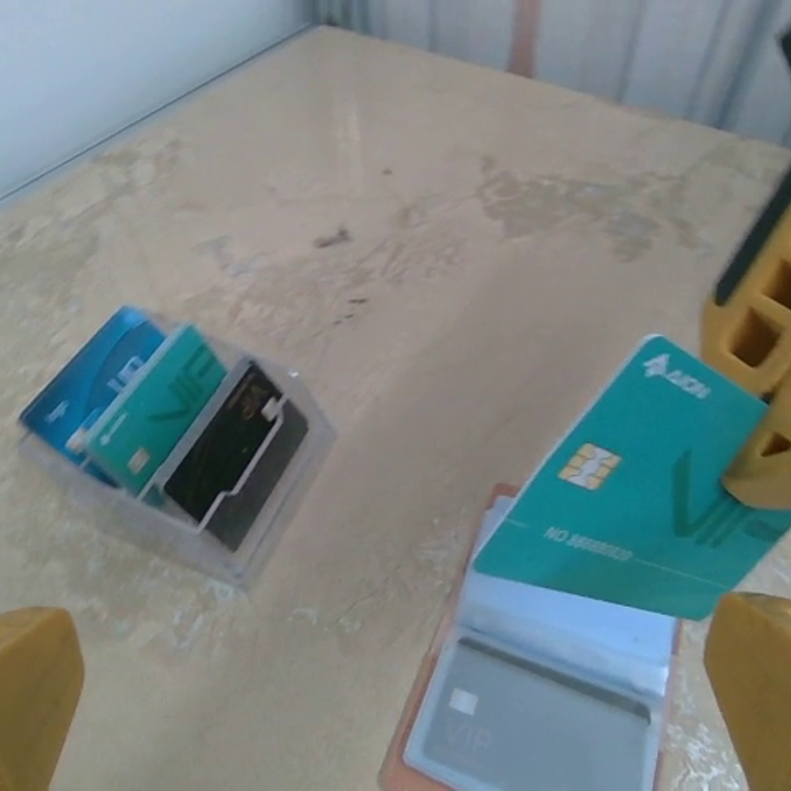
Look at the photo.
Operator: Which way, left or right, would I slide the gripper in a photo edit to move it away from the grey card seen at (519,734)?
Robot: Left.
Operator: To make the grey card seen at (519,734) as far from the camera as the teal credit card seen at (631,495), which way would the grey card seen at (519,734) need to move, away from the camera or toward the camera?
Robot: Toward the camera.
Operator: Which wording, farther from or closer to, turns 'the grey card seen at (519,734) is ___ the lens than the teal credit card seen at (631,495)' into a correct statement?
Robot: Farther from.
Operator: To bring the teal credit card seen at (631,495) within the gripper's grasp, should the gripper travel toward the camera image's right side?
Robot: Yes.
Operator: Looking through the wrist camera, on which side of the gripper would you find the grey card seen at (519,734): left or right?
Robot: Right.
